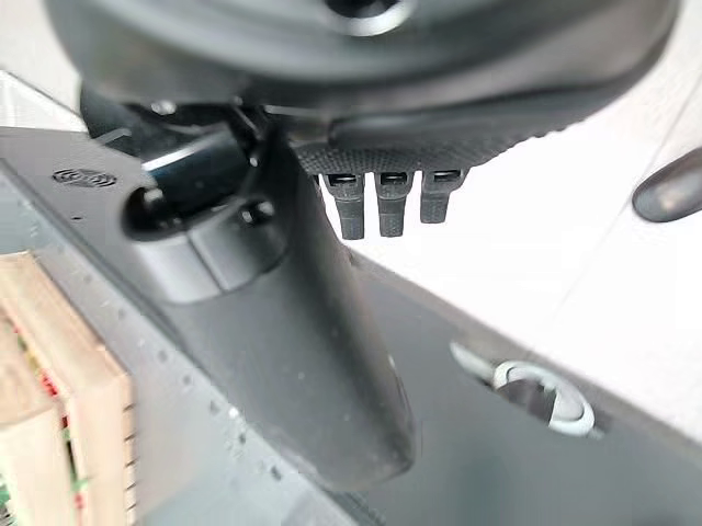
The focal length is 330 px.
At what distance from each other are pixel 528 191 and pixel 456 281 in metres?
0.17

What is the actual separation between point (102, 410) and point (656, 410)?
2.333ft

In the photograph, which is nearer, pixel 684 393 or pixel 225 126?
pixel 225 126

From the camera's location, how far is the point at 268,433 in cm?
8.2

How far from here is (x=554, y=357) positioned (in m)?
0.49

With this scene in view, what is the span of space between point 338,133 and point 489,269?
0.51 m

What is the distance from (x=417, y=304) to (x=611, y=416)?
31.4cm

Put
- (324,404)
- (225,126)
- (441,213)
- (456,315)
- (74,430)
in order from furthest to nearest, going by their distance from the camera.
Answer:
(456,315), (74,430), (441,213), (324,404), (225,126)

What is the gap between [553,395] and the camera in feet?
1.51

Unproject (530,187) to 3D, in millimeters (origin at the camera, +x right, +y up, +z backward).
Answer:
(256, 120, -465)

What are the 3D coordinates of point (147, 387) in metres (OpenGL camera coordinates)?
(-0.236, -0.134, -0.389)

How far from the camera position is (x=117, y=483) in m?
0.42

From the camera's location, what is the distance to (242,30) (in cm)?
4.5

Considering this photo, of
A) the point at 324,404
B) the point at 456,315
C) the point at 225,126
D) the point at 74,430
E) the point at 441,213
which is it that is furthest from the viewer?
the point at 456,315

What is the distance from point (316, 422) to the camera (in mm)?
79

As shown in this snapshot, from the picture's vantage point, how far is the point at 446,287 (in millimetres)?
569

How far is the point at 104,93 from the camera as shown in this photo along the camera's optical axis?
0.05 m

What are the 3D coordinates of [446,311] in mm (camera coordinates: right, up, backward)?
(173, -67, -578)

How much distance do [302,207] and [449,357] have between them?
0.47 meters

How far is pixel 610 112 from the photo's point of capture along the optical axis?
1.312 ft

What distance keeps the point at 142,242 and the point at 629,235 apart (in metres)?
0.54

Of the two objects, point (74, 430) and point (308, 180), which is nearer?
point (308, 180)

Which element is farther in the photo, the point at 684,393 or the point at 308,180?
the point at 684,393
